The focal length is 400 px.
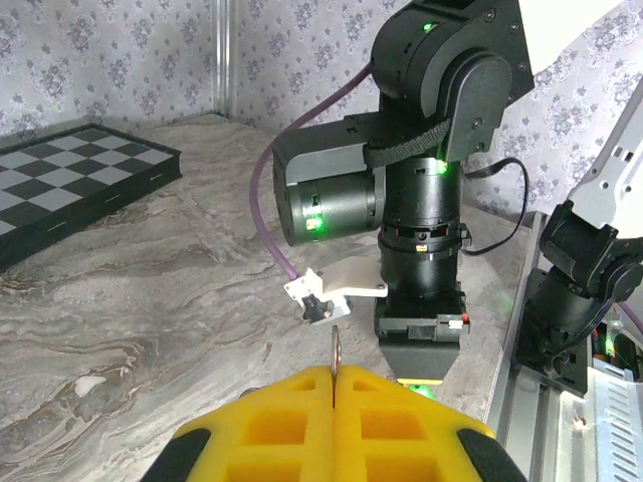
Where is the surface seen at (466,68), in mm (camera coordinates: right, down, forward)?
(68, -84, 190)

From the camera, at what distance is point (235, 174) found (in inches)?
25.94

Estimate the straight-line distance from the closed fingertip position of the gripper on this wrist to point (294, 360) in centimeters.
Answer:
28.4

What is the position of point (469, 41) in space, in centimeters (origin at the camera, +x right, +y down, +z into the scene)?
(7.1, -9.9, 19.4)

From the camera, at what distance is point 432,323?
10.51 inches

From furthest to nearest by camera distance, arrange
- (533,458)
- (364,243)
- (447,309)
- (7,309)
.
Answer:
(364,243) → (7,309) → (533,458) → (447,309)

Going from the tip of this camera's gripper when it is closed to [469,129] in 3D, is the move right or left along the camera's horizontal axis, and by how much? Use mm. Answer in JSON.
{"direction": "right", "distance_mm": 75}

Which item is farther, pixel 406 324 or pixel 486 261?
pixel 486 261

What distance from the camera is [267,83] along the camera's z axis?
2.920 ft

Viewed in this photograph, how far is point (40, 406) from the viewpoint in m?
0.30

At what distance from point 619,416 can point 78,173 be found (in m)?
0.66

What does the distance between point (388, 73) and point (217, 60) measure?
784mm

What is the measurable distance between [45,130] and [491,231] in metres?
0.74

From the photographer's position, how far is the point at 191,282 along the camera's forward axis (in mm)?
431

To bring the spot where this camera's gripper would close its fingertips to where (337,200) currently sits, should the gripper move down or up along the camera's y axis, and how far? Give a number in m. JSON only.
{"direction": "up", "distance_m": 0.059}

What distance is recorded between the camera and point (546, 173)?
2.245 ft

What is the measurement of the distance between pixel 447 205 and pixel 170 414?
0.854ft

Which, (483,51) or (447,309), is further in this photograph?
(447,309)

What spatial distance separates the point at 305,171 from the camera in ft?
0.73

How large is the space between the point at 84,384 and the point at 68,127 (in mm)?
531

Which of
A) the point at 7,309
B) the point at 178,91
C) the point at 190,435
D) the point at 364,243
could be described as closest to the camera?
the point at 190,435

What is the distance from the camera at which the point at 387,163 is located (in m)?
0.22

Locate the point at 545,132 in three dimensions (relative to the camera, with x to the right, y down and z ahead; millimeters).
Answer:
(368, -185, 657)

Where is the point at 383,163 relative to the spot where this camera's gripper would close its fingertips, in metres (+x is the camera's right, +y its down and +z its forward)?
(0.031, -0.080, 0.131)

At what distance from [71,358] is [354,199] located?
282 millimetres

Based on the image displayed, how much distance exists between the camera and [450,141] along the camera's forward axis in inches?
8.32

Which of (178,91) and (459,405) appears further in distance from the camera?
(178,91)
